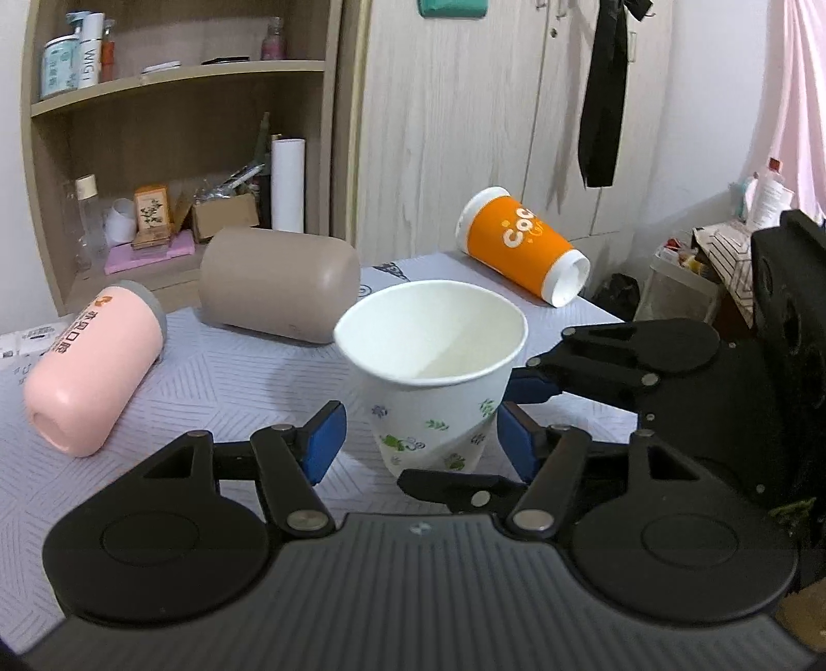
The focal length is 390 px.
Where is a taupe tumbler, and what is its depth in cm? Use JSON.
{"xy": [279, 292], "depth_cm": 24.2}
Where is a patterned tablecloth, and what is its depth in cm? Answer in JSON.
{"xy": [233, 377], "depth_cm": 23.3}
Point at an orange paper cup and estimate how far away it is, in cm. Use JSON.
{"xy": [517, 245], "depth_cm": 36.9}
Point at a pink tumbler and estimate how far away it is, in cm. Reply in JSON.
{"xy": [93, 372], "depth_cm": 15.3}
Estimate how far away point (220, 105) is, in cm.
63.1
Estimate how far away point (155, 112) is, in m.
0.553
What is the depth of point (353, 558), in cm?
5.0
